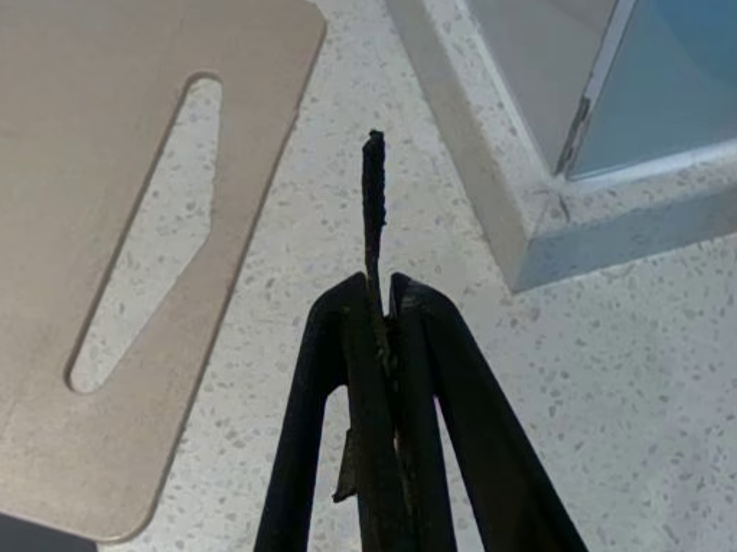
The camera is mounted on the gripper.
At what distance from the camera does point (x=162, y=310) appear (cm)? It's roughly 33.8 centimeters from the lens.
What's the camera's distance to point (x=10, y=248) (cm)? 35.0 centimeters from the camera.
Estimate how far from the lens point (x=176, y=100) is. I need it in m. Estimated at 0.385 meters.
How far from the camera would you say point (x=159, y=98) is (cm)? The depth is 38.5 centimeters.
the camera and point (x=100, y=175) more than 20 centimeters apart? Yes
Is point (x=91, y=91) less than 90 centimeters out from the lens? Yes
